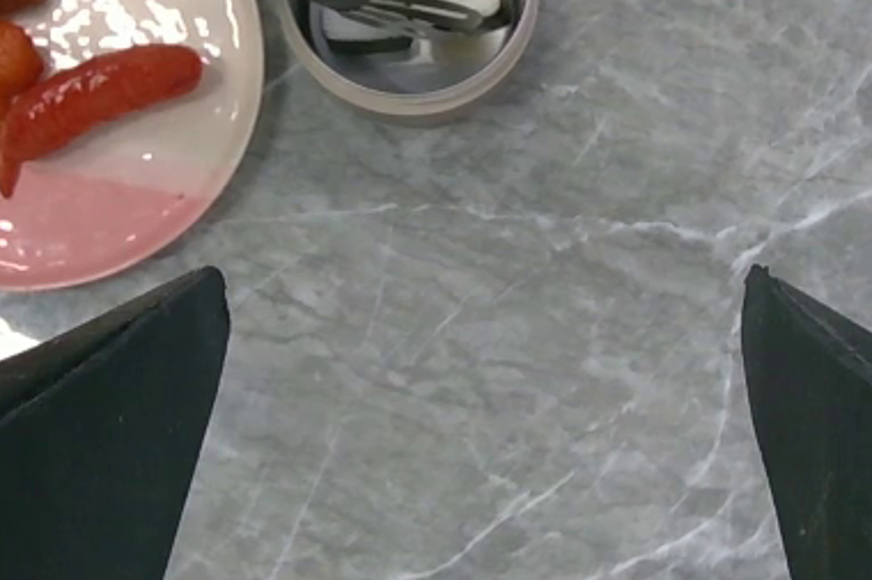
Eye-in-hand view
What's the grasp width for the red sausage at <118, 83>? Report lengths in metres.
0.027 m.
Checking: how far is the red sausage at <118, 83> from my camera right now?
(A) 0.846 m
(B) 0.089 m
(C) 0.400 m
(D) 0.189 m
(C)
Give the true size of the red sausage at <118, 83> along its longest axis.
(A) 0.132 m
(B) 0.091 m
(B)
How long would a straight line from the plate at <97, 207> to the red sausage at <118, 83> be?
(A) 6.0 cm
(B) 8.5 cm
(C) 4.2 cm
(A)
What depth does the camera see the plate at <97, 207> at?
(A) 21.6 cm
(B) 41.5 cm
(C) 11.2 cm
(B)
